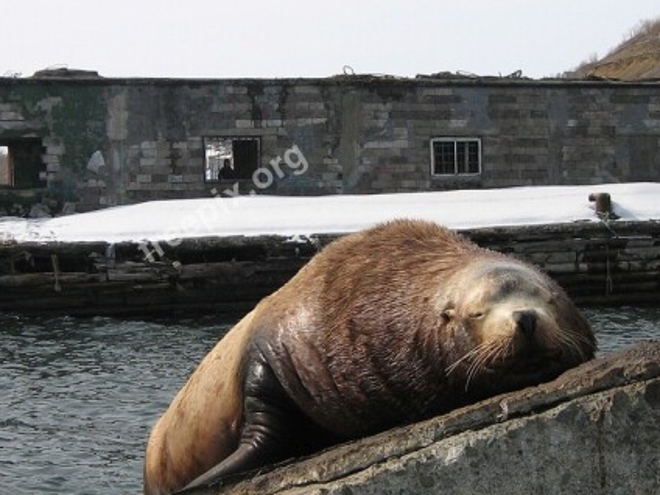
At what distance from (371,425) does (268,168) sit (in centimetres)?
2157

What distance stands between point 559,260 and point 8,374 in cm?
891

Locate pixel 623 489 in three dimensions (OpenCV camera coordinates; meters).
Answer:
(0.80, 0.67, 3.43)

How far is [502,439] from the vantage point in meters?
3.40

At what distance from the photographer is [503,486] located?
3.38 m

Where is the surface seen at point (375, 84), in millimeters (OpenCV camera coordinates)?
(958, -3417, 26046)

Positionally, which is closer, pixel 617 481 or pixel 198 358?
pixel 617 481

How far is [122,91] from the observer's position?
25.2 meters

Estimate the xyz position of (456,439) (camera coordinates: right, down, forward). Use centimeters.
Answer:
(35, 53, 343)

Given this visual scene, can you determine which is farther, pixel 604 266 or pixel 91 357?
pixel 604 266

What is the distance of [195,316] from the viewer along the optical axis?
18.4 metres

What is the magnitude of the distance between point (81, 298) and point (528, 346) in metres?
15.3

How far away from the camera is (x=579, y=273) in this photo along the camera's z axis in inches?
743

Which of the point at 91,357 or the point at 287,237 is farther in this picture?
the point at 287,237

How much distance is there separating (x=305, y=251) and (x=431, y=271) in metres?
13.9

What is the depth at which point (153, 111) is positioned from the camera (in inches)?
995

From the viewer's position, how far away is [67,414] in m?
11.0

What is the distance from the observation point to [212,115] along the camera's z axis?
25428 mm

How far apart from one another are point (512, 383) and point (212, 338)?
12.5m

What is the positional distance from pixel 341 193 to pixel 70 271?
8.74 meters

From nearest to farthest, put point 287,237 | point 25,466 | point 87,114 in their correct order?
point 25,466 < point 287,237 < point 87,114

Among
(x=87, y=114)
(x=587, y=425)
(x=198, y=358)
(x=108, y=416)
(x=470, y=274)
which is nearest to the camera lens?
(x=587, y=425)

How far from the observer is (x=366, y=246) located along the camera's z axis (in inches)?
194
